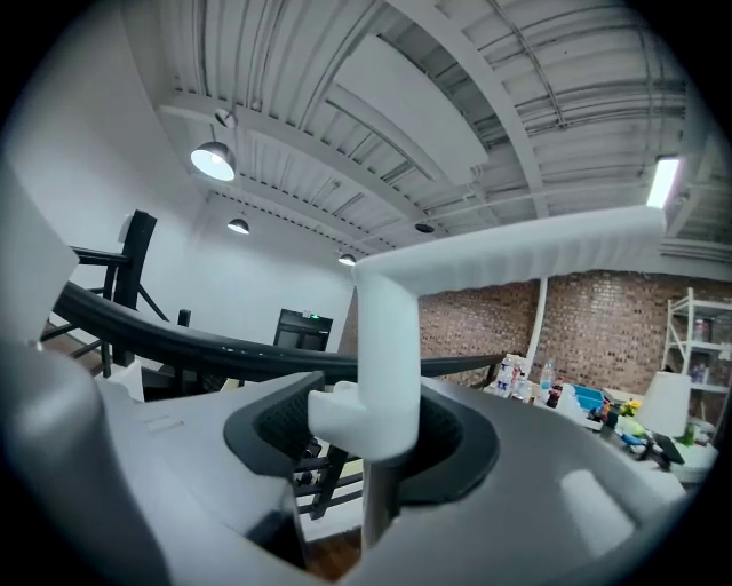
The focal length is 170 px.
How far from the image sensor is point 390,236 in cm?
436.3

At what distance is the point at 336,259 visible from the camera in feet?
19.797

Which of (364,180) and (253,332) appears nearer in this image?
(364,180)

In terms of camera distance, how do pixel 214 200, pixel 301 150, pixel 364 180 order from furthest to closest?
1. pixel 214 200
2. pixel 364 180
3. pixel 301 150

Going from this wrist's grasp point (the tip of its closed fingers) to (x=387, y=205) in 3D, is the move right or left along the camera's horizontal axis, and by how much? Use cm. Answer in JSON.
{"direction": "right", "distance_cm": 41.9}

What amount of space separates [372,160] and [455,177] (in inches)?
45.00

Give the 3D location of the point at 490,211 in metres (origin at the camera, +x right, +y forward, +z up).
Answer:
(1.727, 1.887, 1.047)

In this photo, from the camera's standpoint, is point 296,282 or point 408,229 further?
point 296,282

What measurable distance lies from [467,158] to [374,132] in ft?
3.020

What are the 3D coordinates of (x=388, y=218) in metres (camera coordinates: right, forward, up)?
(0.583, 3.506, 1.520)

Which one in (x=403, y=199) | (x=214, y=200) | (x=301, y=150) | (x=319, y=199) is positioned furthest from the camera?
(x=214, y=200)

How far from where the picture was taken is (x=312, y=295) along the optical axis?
228.89 inches

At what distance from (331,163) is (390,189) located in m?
0.991

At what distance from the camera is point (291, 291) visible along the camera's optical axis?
5.434 m

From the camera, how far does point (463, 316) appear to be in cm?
306.4

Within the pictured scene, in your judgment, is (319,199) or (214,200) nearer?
(319,199)

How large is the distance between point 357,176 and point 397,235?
2247mm

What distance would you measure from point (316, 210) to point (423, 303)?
10.973 ft

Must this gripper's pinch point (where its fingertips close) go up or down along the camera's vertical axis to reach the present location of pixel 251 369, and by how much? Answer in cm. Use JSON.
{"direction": "down", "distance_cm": 11.1}

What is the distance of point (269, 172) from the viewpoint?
268.5 cm

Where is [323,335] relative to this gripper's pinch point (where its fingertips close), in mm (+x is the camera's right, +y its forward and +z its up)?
(-1414, 6221, -1697)

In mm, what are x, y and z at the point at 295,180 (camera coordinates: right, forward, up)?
(-1226, 2843, 2059)

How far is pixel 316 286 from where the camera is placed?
5828 millimetres

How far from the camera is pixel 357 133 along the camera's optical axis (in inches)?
64.59

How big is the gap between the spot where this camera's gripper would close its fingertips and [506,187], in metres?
2.812

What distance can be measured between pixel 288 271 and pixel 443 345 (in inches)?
188.68

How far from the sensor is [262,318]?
5.076 m
